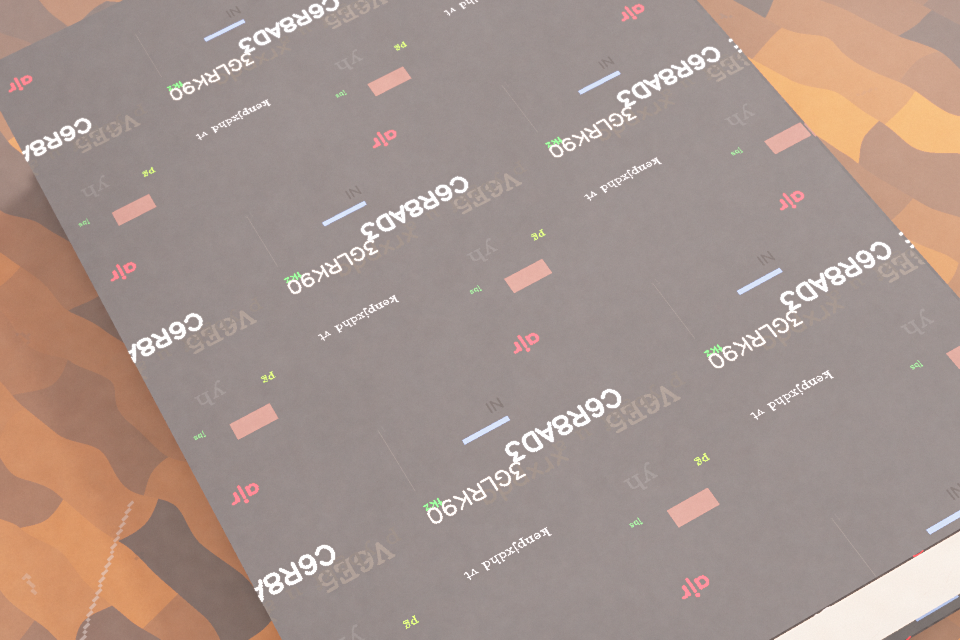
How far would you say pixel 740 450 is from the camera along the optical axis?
0.981ft

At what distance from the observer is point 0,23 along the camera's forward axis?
16.46 inches

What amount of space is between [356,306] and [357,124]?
1.58 inches

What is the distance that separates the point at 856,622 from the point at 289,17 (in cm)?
15.6

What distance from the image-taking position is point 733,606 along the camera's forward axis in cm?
28.5

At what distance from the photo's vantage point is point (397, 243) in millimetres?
330

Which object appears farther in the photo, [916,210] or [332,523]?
[916,210]

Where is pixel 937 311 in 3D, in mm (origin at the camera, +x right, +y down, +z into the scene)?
(74, -1, 308)

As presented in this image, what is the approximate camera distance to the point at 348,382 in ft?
1.035

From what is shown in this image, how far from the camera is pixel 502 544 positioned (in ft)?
0.969

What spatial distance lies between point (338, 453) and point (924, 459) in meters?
0.093

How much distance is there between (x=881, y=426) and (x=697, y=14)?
0.092 metres

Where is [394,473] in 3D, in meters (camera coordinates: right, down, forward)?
(-0.014, 0.025, 0.305)

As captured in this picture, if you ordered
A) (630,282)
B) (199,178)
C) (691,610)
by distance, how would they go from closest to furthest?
(691,610), (630,282), (199,178)

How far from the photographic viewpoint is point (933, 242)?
13.97 inches

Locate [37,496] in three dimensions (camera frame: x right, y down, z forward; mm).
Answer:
(-82, 33, 350)

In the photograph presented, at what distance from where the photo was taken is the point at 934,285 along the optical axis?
0.311 meters

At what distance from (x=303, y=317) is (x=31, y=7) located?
0.136 m

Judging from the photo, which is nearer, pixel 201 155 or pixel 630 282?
pixel 630 282

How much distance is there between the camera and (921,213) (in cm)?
35.9

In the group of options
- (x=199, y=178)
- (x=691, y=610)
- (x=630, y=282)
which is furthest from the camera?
(x=199, y=178)

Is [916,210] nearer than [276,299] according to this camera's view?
No
